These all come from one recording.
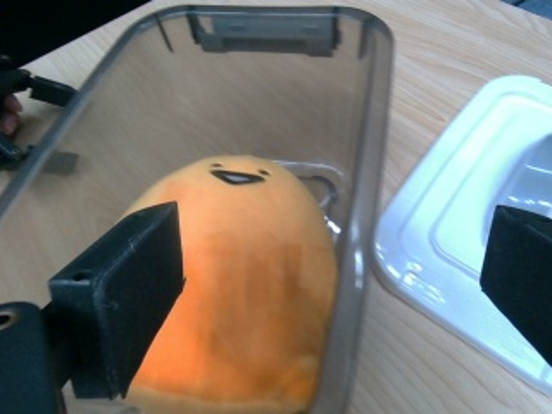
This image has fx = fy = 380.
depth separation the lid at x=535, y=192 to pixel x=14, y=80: 13.4 cm.
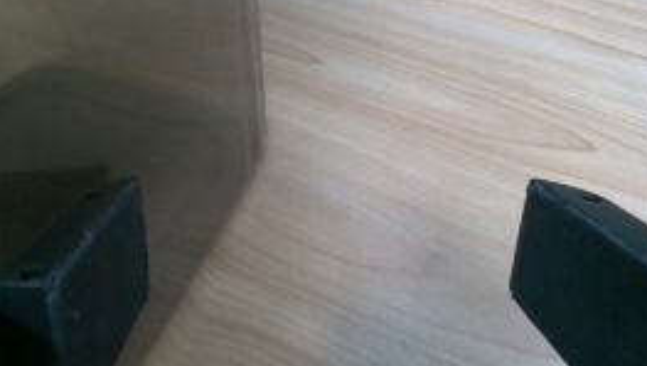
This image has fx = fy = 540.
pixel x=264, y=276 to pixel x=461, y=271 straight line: 5.6 cm.
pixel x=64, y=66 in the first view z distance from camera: 45.5 cm.
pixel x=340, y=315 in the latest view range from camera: 14.7 cm.
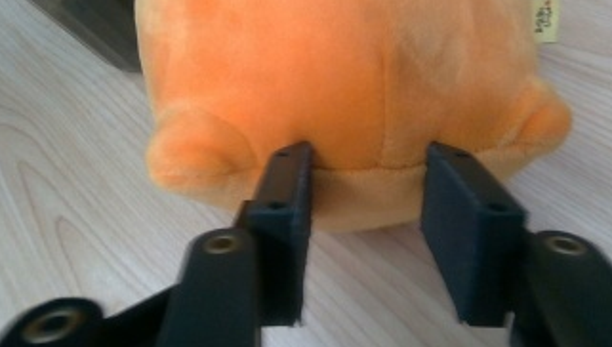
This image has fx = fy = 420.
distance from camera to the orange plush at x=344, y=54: 10.1 cm.
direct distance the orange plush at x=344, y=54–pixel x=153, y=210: 13.0 cm.
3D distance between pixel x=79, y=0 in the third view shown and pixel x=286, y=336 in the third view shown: 16.4 cm.
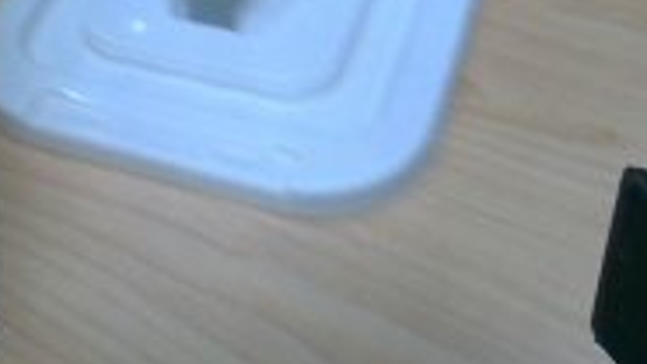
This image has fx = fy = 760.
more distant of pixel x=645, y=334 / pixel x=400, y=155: Pixel x=400, y=155.
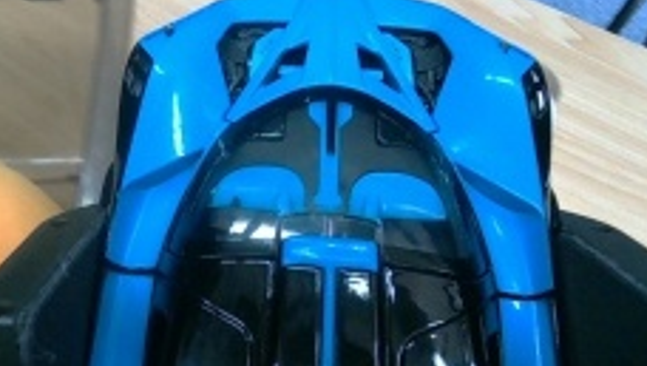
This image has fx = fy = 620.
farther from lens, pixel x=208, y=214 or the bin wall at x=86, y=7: The bin wall at x=86, y=7.
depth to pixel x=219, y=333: 7.7 cm.
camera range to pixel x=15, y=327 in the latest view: 5.7 cm.
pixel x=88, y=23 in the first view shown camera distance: 62.2 cm.
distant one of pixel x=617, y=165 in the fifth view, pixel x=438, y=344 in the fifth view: Pixel x=617, y=165 in the fifth view.
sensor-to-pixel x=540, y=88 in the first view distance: 31.7 cm.
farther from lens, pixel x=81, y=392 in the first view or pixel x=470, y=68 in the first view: Pixel x=470, y=68 in the first view.
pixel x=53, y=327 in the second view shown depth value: 6.4 cm.
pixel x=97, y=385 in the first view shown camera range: 6.8 cm.
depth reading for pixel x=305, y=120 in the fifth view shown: 8.7 cm.
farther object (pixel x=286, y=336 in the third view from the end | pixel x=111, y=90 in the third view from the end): Pixel x=111, y=90 in the third view from the end.
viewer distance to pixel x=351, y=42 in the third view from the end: 11.0 cm.
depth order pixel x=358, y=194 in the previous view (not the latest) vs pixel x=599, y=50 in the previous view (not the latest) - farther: Pixel x=599, y=50 in the previous view (not the latest).
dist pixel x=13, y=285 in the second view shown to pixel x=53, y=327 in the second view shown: 0.7 cm.
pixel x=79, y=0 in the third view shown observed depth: 18.1 cm.
